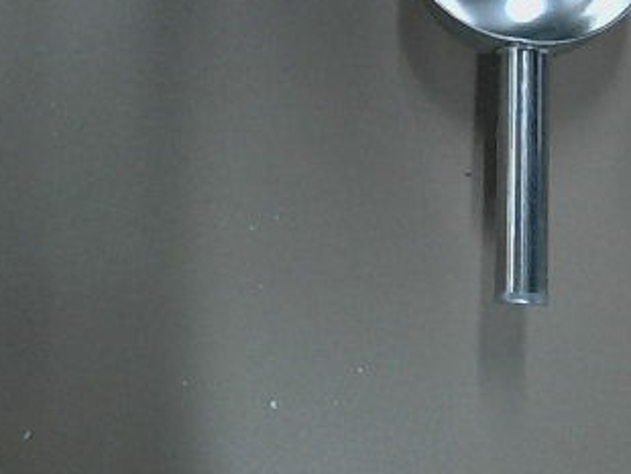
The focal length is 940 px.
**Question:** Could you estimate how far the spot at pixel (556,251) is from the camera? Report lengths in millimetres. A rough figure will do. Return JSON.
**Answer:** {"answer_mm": 385}

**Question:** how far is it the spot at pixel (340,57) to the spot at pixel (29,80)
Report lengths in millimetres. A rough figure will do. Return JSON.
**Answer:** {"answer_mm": 126}

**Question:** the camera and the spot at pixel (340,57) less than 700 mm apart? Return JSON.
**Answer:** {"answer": true}

